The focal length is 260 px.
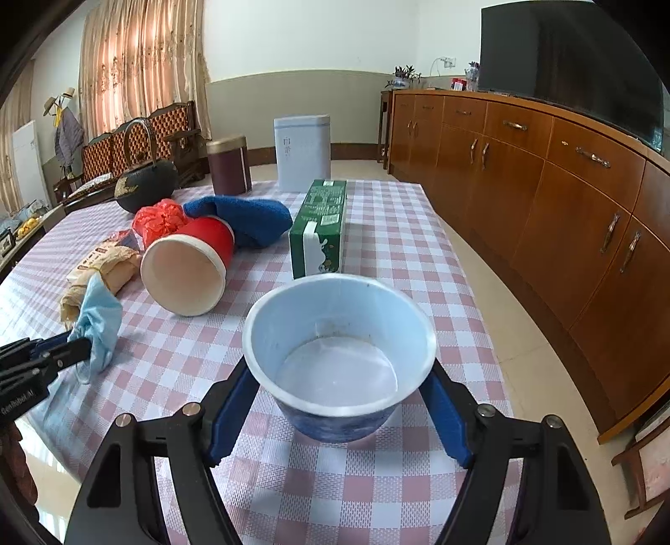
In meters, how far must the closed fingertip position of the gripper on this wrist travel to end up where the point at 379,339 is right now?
0.03

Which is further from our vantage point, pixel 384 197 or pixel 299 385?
pixel 384 197

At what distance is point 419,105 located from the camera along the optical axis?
1306mm

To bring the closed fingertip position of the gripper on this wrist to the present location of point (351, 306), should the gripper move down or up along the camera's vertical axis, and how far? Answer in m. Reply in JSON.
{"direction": "up", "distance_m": 0.027}

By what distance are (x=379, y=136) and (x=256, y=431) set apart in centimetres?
269.8

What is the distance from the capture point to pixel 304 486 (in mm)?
98

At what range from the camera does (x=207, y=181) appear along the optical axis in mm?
2006

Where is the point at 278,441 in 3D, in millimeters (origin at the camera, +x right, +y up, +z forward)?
(-31, -81, 117)

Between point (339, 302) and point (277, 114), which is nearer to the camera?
point (339, 302)

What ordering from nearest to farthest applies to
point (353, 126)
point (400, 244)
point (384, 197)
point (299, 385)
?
point (299, 385) < point (400, 244) < point (384, 197) < point (353, 126)

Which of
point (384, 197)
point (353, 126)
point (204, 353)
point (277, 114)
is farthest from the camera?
point (353, 126)

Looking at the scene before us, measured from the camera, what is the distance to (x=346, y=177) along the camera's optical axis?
192.9 centimetres

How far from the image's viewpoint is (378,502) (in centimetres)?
9.1

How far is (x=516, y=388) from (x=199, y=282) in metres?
0.80

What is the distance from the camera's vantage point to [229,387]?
83 millimetres

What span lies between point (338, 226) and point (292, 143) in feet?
0.80

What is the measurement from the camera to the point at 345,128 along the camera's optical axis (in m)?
2.20

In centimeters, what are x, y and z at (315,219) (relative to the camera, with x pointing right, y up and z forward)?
(-1.7, 5.4, 19.4)

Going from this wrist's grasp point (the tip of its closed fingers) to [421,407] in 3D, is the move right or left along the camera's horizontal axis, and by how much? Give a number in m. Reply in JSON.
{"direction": "right", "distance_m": 0.047}

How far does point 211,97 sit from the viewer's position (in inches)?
68.60

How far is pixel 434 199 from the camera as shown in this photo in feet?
4.66

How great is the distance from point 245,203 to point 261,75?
2495mm

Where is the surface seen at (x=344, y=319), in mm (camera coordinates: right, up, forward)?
(4, -17, 147)

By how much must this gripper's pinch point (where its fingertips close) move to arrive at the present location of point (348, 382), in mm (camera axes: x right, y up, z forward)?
(5, -14, 4)

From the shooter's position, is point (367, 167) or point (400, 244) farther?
point (367, 167)

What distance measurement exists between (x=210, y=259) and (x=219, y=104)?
2631 millimetres

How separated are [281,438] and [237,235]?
0.19 meters
